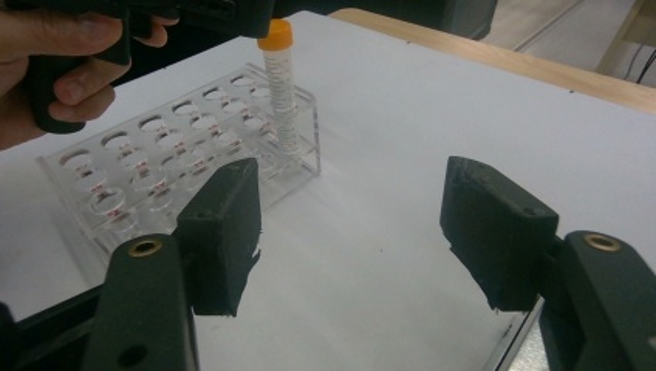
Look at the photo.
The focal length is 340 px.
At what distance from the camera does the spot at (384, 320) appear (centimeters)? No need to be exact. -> 19 cm from the camera.
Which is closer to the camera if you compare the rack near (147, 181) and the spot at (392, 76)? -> The rack near (147, 181) is nearer.
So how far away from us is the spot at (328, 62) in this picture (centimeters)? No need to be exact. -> 42 cm, roughly.
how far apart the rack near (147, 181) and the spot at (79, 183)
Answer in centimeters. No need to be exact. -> It comes to 4 cm.
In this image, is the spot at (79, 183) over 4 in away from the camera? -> Yes
